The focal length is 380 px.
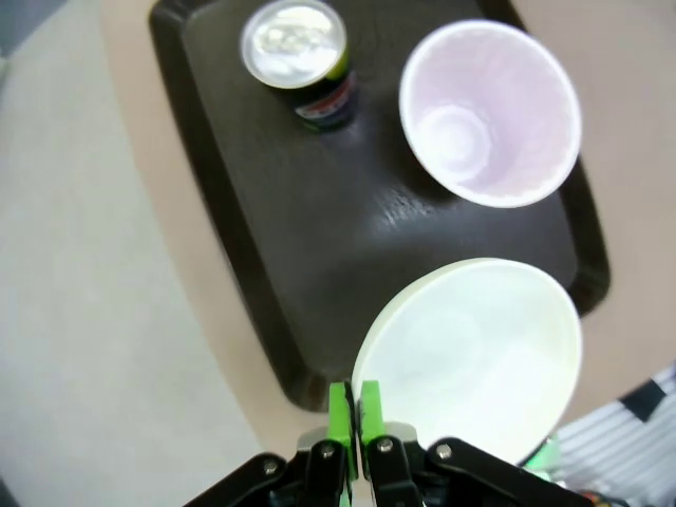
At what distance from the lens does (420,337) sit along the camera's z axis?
6.74 inches

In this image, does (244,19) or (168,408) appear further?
(168,408)

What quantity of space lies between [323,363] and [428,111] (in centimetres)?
21.9

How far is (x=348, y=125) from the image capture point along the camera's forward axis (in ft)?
0.93

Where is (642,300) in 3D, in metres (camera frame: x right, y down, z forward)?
(0.291, 0.039, 0.281)

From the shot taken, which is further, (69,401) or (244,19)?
(69,401)

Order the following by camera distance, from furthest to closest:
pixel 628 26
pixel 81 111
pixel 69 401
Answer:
pixel 69 401
pixel 81 111
pixel 628 26

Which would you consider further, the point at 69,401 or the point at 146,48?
the point at 69,401

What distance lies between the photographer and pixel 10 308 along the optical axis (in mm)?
1212

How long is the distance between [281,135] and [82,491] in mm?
2022

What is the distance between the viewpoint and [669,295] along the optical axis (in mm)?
278

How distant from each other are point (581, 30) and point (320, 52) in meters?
0.27

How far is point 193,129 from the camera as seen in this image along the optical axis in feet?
0.92

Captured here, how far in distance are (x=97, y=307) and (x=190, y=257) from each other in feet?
3.68

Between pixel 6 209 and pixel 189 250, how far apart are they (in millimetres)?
1505

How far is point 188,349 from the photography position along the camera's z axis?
3.748 feet

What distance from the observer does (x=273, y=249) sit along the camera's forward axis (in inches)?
11.86

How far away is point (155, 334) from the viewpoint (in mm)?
1147

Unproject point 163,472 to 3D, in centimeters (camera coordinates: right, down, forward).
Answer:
(-68.8, 84.1, 124.2)

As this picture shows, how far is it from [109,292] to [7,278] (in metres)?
0.62

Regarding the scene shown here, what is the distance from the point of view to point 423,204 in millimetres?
286

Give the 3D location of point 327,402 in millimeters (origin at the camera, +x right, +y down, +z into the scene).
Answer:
(-8, 116, 296)

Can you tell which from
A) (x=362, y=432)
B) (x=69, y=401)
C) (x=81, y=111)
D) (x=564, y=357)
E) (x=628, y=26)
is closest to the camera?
(x=362, y=432)
